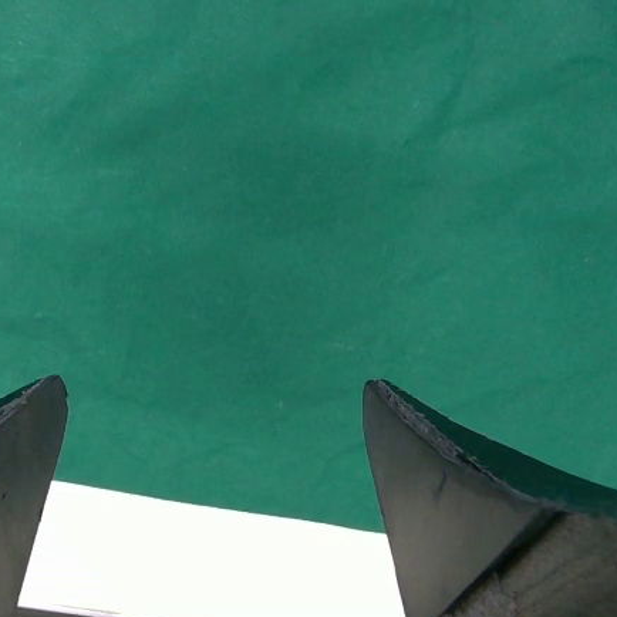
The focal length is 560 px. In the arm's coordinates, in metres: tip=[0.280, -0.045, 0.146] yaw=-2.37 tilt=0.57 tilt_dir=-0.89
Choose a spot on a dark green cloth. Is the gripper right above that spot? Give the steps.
Dark green cloth: pixel (223, 201)
Going straight down, the gripper lands at: (212, 275)
Gap right in the picture: about 0.007 m
Gap up in the picture: about 0.035 m
Picture right, in the arm's axes = (cos(yaw), sin(yaw)) = (cos(-2.37), sin(-2.37)) = (-0.717, -0.697)
Picture up, in the arm's axes = (-sin(yaw), cos(yaw)) = (0.697, -0.717)
Move = gap right * picture right + gap up * picture up = 0.007 * (-0.717, -0.697) + 0.035 * (0.697, -0.717) = (0.019, -0.030) m
Goal = tip + move = (0.280, -0.045) + (0.019, -0.030) = (0.299, -0.075) m
Length of the move = sqrt(0.019^2 + (-0.030)^2) = 0.036 m
Lined up (within 0.02 m)? 0.036 >= 0.02, so no
